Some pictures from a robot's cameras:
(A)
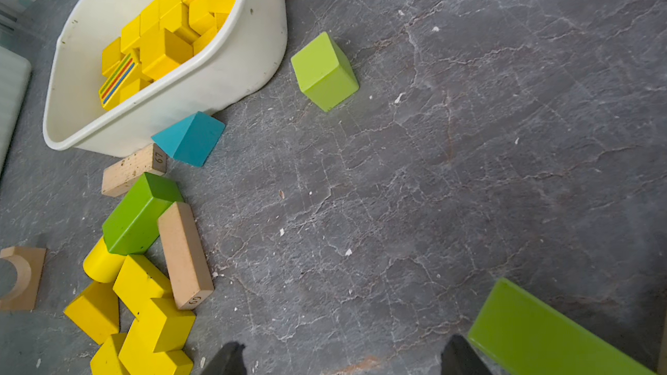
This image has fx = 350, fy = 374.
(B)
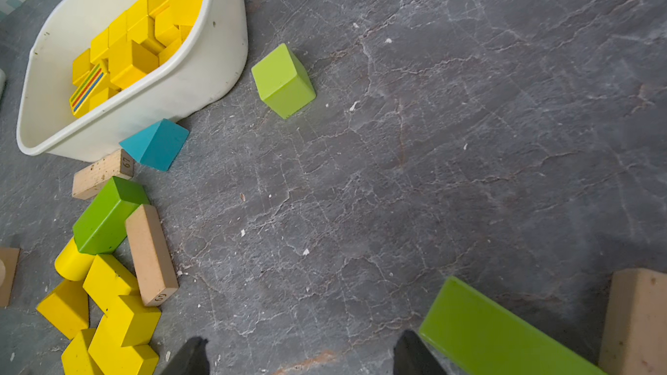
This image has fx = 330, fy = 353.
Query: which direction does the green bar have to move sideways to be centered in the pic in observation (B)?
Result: Right.
